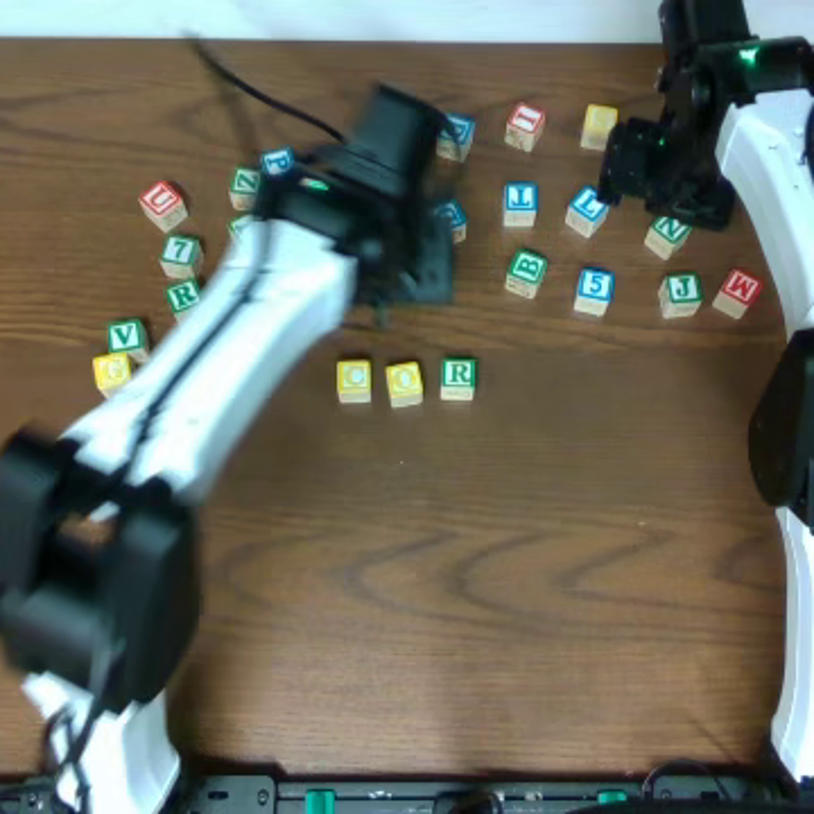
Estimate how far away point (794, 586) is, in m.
0.66
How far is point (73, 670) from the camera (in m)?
0.48
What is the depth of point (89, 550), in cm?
50.2
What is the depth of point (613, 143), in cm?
86.6
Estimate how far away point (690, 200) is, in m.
0.84
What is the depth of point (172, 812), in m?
0.69
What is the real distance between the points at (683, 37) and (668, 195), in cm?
13.0
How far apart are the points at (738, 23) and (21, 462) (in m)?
0.57
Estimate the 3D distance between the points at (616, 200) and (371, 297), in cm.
24.6
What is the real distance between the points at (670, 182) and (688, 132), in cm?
10.6
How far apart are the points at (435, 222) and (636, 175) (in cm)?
20.0
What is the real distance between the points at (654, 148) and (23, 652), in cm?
60.0
